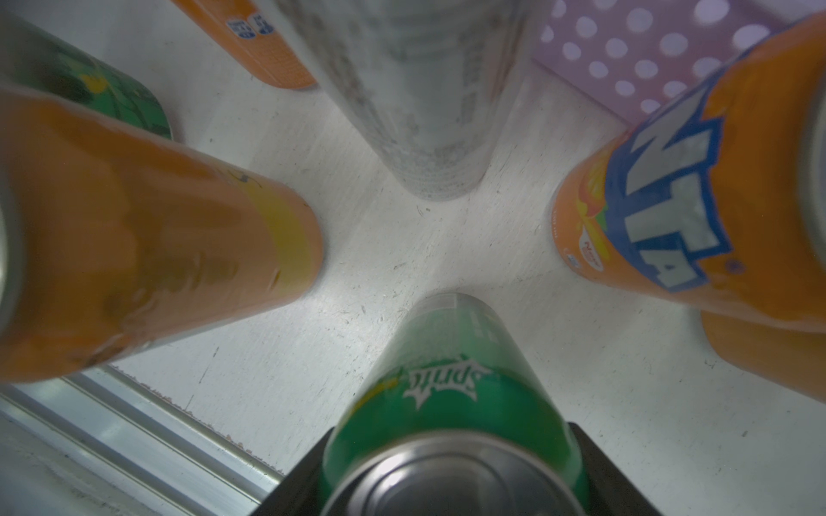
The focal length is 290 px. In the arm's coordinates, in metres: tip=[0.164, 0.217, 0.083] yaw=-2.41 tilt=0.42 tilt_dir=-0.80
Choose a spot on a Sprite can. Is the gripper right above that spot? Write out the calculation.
Sprite can: at (450, 402)
Spot straight below the gripper: (436, 357)
Offset right in the picture ≈ 0.004 m
Offset up in the picture ≈ 0.026 m (as if seen from straight overhead; perspective puts the point's pixel below the landing spot)
Picture right, in the arm's axes = (cos(yaw), sin(yaw)) = (cos(-2.41), sin(-2.41)) = (-0.744, -0.668)
Picture up, in the arm's axes = (-sin(yaw), cos(yaw)) = (0.668, -0.744)
Move = offset right × picture right + offset up × picture up = 0.004 × (-0.744, -0.668) + 0.026 × (0.668, -0.744) = (0.014, -0.022) m
New position = tip + move = (0.164, 0.217) + (0.014, -0.022) = (0.178, 0.195) m
Distance to move = √(0.014² + (-0.022)²) = 0.026 m
Lined up (within 0.02 m)? 0.026 ≥ 0.02, so no
